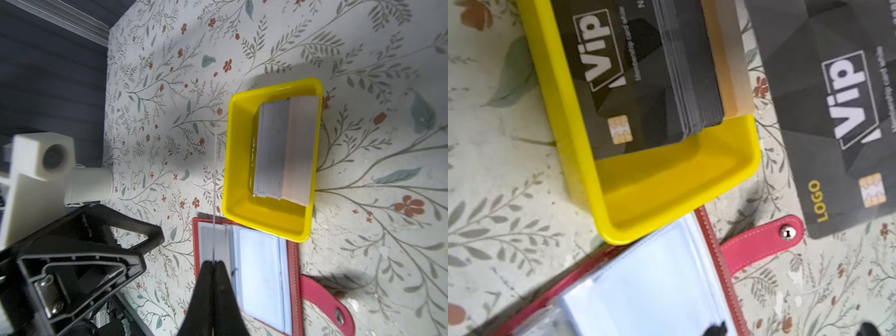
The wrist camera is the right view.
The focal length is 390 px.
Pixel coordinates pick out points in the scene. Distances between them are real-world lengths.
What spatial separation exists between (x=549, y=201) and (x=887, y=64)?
0.489ft

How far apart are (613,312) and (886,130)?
144 millimetres

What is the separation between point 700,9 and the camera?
180mm

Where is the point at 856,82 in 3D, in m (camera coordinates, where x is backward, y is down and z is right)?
(-0.112, -0.025, 0.058)

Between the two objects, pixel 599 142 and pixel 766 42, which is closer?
pixel 766 42

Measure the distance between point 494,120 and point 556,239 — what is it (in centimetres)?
5.3

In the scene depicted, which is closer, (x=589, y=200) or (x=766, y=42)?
(x=766, y=42)

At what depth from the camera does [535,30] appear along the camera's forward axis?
166 millimetres

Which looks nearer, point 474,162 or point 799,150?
point 799,150

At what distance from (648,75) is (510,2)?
0.06 m

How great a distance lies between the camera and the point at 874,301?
37.2 centimetres

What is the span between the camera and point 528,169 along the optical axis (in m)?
0.19

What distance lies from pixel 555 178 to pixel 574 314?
55mm

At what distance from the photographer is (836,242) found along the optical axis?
32.9 cm

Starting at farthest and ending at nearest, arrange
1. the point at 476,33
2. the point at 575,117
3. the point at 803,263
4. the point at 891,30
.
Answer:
1. the point at 803,263
2. the point at 476,33
3. the point at 575,117
4. the point at 891,30

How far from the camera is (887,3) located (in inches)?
4.10

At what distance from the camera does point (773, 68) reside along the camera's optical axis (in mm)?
116

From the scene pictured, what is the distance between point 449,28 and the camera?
170 mm

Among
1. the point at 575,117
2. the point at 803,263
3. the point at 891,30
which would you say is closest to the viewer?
the point at 891,30

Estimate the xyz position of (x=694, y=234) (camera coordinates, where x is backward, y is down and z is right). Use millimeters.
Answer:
(-224, 34, 15)

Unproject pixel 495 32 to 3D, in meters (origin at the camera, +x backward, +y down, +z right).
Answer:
(-0.178, -0.052, -0.067)

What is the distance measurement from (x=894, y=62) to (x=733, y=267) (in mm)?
172

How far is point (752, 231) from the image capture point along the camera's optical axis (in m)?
0.25
